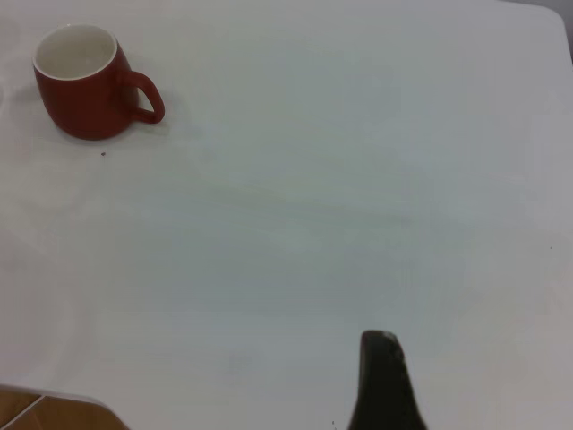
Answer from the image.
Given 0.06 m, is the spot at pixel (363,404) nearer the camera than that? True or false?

false

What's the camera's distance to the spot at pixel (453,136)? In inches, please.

23.5 in

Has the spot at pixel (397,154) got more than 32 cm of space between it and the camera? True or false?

true

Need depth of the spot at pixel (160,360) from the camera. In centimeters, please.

46.7 cm

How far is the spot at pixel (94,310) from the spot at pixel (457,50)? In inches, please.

20.0 in

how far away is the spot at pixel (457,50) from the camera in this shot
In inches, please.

26.2 in

